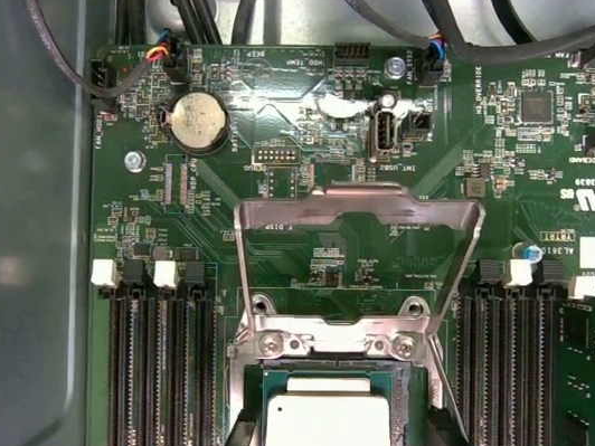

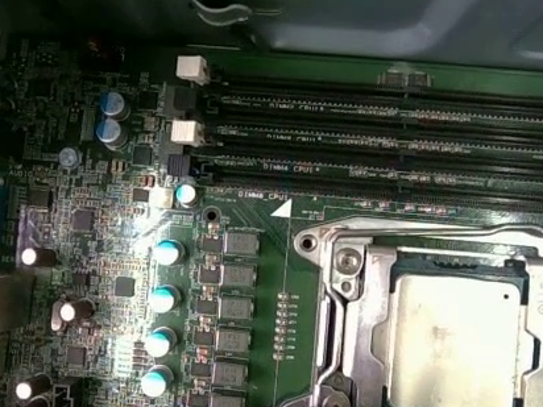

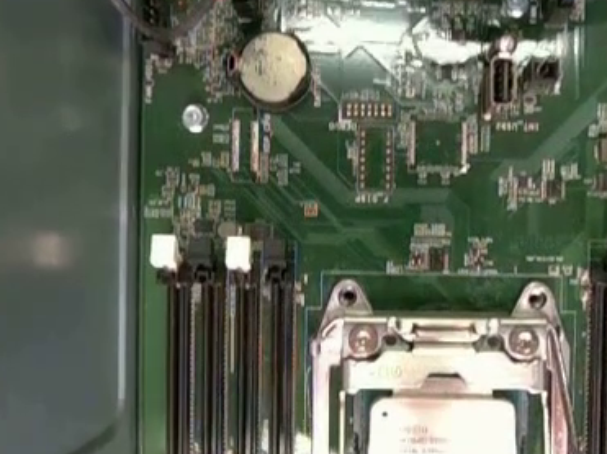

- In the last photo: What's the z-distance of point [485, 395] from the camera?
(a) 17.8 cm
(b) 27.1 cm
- a
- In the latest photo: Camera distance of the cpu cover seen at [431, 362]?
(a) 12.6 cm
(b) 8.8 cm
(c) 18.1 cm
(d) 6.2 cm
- c
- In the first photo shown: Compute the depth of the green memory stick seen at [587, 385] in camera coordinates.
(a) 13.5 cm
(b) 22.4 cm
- a
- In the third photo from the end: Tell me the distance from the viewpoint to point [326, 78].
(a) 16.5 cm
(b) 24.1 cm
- a
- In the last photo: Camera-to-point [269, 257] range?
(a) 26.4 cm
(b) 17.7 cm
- b
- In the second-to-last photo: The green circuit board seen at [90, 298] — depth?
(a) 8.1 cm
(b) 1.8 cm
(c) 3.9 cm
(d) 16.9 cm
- d
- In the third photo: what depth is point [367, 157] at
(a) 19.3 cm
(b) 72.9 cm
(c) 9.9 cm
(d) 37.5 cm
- a
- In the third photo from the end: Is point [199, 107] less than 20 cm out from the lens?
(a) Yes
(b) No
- a
